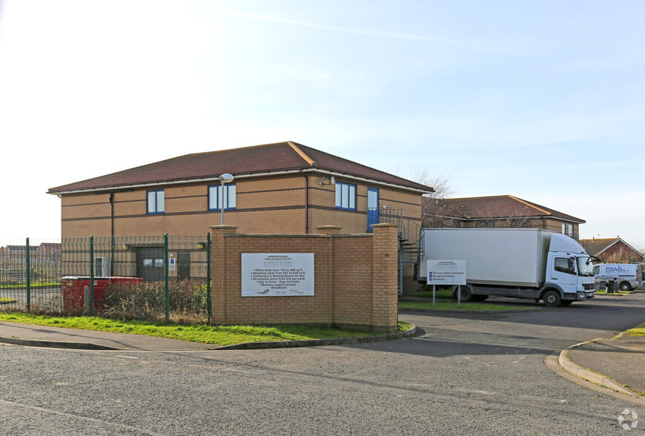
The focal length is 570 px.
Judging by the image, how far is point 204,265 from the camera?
15.9 metres

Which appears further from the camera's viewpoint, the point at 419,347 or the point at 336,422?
the point at 419,347

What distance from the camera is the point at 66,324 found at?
1414 cm

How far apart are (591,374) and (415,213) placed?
75.2ft

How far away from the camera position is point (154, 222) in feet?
95.0

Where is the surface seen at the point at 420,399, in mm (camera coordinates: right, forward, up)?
(1225, 7129, -2260)

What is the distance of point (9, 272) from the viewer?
17.8 meters

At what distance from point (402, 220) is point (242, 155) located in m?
9.05

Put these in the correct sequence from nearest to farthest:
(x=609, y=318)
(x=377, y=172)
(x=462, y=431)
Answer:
1. (x=462, y=431)
2. (x=609, y=318)
3. (x=377, y=172)

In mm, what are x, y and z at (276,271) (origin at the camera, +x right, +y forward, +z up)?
(-1103, 13609, -1279)

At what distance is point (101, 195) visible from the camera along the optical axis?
3075 cm

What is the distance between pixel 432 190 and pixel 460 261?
9837mm

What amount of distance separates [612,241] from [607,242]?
107 cm

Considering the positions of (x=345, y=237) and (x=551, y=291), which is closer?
(x=345, y=237)

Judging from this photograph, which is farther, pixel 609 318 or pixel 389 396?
pixel 609 318

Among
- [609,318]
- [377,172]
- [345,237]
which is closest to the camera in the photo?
[345,237]

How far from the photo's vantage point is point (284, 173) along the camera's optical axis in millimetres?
24719

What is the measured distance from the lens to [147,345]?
1123 centimetres

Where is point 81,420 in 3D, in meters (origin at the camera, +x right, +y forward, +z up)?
(-2.51, 5.95, -2.11)

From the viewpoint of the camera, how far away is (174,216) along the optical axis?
1117 inches

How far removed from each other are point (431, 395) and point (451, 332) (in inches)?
300

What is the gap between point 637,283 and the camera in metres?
41.6

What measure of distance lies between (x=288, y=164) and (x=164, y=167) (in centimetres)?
961
